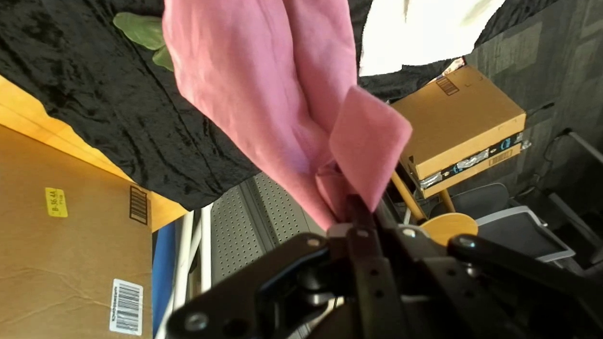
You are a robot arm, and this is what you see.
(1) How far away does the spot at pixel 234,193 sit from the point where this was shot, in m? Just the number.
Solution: 1.395
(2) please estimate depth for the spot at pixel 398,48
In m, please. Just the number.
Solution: 0.568
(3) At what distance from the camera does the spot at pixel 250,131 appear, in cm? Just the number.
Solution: 18.4
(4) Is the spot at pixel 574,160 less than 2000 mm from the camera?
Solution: no
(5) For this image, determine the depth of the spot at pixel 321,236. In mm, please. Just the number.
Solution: 125
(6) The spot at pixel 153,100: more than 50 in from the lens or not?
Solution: no
